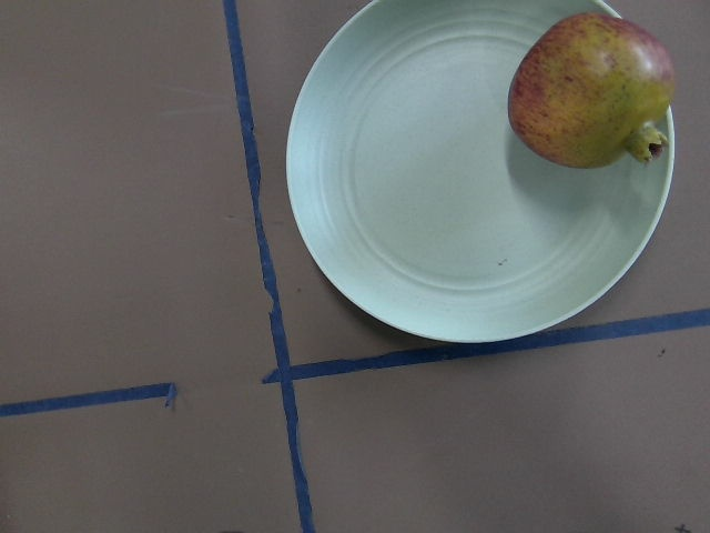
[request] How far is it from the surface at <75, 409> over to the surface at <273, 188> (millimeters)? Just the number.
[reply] 242
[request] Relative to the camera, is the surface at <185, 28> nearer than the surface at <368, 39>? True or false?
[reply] false
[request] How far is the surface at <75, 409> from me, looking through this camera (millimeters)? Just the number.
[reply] 412
